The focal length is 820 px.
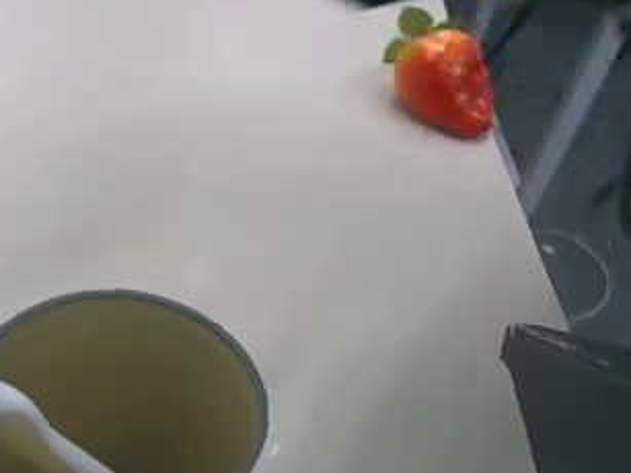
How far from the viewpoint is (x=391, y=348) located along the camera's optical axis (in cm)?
38.1

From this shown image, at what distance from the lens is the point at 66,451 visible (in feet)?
0.659

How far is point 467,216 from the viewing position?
1.577 feet

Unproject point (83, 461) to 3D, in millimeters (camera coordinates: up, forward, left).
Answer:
(-59, 204, 61)

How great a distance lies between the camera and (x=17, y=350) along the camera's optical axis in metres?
0.217

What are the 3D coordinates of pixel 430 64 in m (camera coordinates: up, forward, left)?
(0.108, 0.539, -0.071)

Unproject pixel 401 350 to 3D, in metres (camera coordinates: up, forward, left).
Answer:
(-0.053, 0.381, -0.039)

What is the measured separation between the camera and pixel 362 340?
38.2 centimetres

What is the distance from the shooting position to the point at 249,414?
0.718 ft

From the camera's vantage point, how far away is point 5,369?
0.213 metres

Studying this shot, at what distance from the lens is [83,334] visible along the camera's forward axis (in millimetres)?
231

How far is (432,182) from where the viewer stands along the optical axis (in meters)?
0.501
